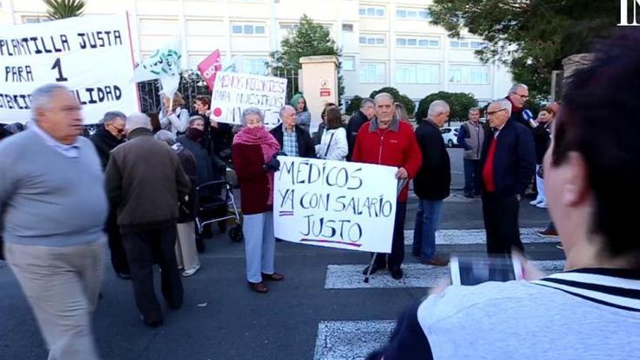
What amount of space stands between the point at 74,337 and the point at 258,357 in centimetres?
130

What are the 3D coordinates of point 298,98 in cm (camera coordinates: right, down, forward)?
(-45, -172, 1003)

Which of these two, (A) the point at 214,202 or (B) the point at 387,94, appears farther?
(A) the point at 214,202

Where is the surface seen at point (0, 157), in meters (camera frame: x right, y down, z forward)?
(-1.86, -0.13, 2.85)

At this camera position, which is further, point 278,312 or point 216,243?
point 216,243

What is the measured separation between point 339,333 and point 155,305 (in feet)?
5.52

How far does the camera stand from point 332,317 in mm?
4332

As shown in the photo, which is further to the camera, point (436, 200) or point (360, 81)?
point (360, 81)

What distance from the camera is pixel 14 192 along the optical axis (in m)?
2.92

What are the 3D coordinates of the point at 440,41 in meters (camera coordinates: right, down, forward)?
(12.31, -14.11, 48.21)

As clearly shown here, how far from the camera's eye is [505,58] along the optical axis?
561 inches

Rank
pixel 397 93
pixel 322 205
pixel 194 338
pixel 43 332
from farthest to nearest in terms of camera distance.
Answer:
pixel 397 93 → pixel 322 205 → pixel 194 338 → pixel 43 332

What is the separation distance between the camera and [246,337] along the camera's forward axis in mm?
3998

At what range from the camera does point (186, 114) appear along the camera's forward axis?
8702 millimetres

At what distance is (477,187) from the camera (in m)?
9.81

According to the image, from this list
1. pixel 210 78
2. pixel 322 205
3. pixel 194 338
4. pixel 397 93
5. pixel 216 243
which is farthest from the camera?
pixel 397 93

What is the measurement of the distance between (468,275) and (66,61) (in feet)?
20.8

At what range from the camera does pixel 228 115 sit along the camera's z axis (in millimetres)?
9120

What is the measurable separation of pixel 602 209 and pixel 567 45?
10.6 meters

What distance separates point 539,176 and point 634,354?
850cm

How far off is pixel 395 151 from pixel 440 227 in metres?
2.86

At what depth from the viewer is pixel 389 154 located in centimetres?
522

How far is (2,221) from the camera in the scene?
303 centimetres
